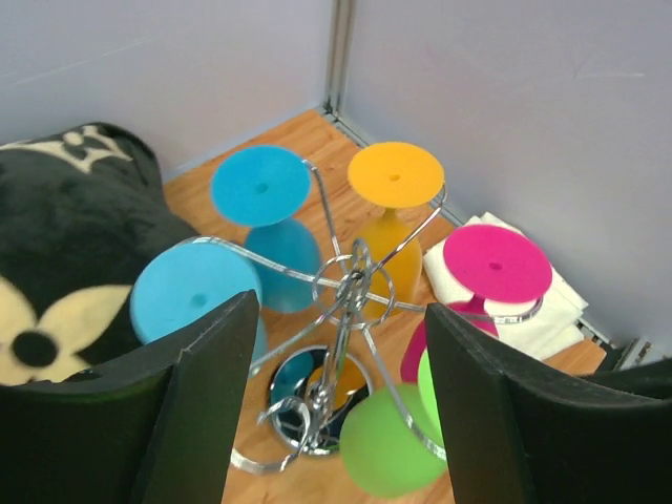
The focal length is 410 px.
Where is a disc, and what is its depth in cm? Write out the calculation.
Pixel: (393, 173)
Edge pixels: (349, 169), (443, 180)
Span in pixels = sqrt((443 - 349)**2 + (180 - 169)**2) = 95 px
True span ~ 7.4 cm
Depth = focal length * true span / span in pixels = 410 * 7.4 / 95 = 31.9 cm
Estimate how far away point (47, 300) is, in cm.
35.5
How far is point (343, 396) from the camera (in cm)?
54.1
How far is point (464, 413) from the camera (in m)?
0.100
